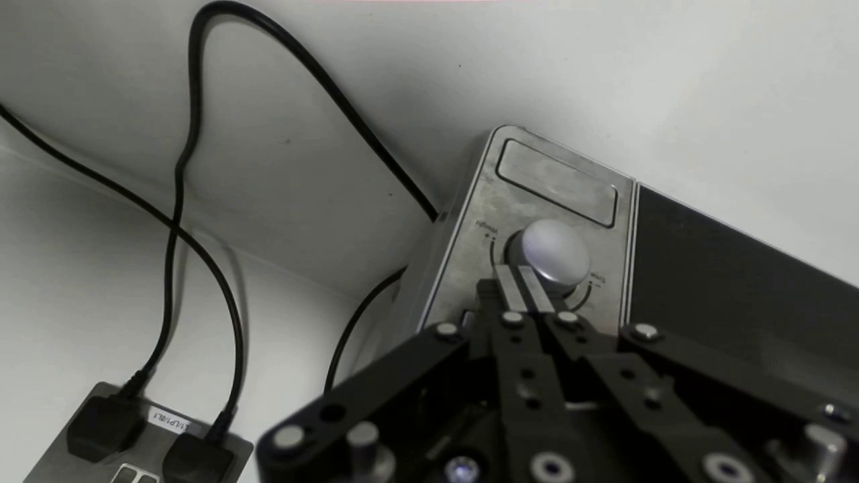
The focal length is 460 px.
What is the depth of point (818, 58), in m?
0.179
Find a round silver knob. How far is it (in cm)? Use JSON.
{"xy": [553, 251], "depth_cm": 18.0}
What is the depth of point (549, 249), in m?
0.180
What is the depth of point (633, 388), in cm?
9.1
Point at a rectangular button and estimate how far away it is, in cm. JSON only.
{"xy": [556, 181], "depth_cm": 21.6}
